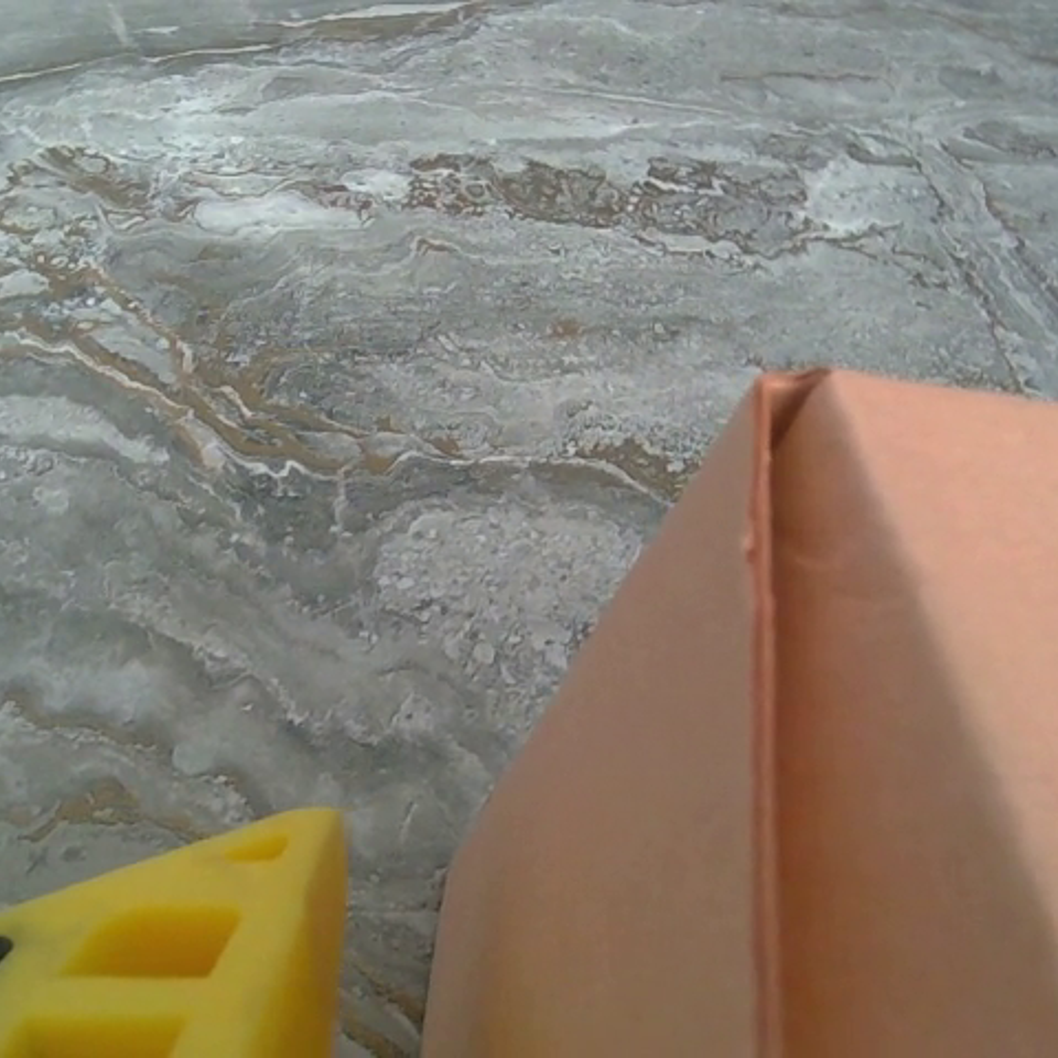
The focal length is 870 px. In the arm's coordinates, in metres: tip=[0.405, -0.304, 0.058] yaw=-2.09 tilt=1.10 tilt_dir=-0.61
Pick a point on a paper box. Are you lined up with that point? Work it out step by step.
Paper box: pixel (807, 814)
Spot straight below the gripper: (398, 934)
Gap right in the image ~ 0.010 m
Gap up in the image ~ -0.013 m (measured parallel to the ground, though from here the point appears above the landing spot)
Image right, in the arm's axes = (cos(yaw), sin(yaw)) = (cos(-2.09), sin(-2.09)) = (-0.496, -0.868)
Image up, in the arm's axes = (-sin(yaw), cos(yaw)) = (0.868, -0.496)
Move = gap right * image right + gap up * image up = 0.010 * (-0.496, -0.868) + (-0.013) * (0.868, -0.496) = (-0.016, -0.002) m
New position = tip + move = (0.405, -0.304) + (-0.016, -0.002) = (0.389, -0.306) m
Distance to move = sqrt((-0.016)**2 + (-0.002)**2) = 0.016 m
Lined up (within 0.02 m)? 0.016 < 0.02, so yes
